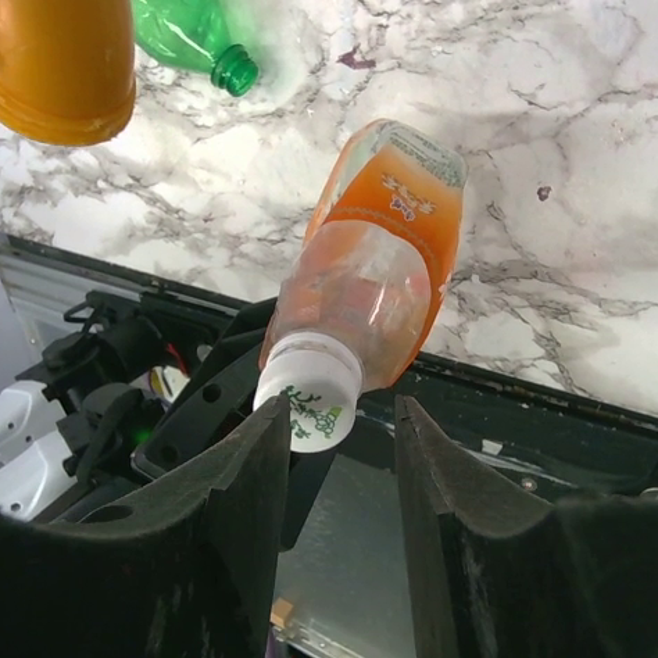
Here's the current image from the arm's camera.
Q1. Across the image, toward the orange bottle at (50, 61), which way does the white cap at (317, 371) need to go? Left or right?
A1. Left

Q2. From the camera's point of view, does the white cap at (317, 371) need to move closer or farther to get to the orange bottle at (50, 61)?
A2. Closer

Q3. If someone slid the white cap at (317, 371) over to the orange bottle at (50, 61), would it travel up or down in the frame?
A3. Up

